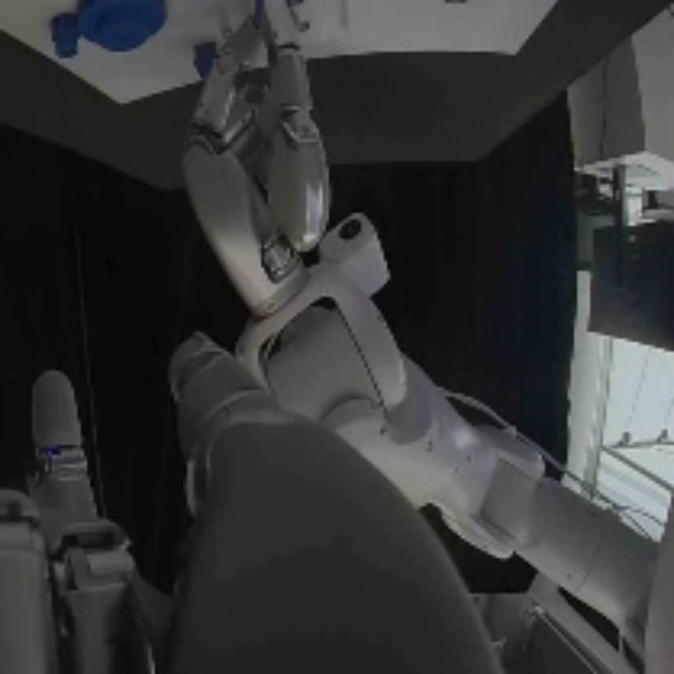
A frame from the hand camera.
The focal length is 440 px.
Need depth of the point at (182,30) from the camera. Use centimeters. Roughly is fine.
Estimated at 31 centimeters.
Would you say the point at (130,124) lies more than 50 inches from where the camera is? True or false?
false
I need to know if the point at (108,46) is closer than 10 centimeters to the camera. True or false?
false
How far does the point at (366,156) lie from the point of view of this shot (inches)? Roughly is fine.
The point at (366,156) sits about 30 inches away.
